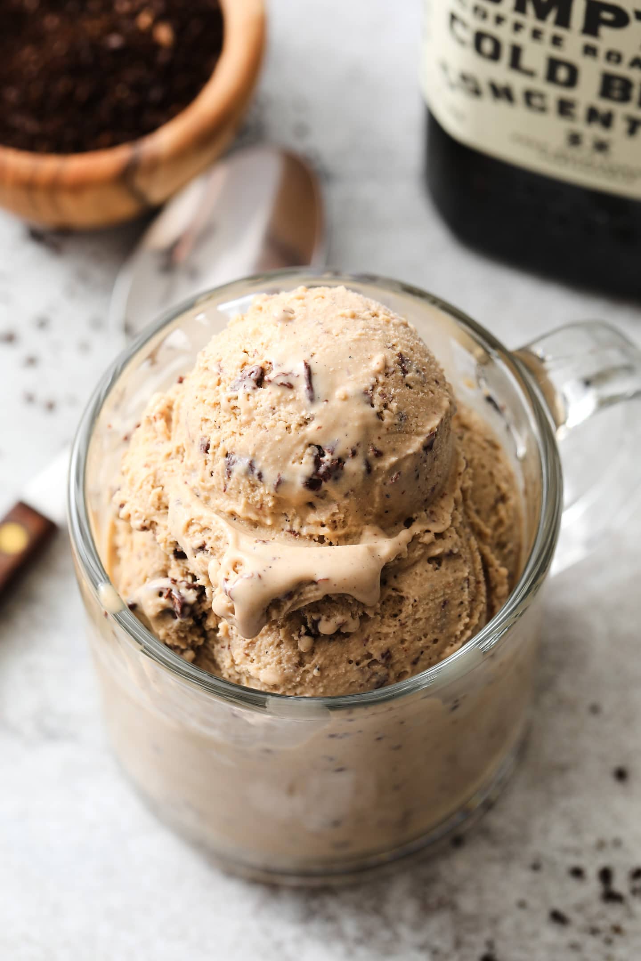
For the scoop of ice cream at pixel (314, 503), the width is 0.066m.
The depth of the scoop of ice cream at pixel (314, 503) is 0.275m.
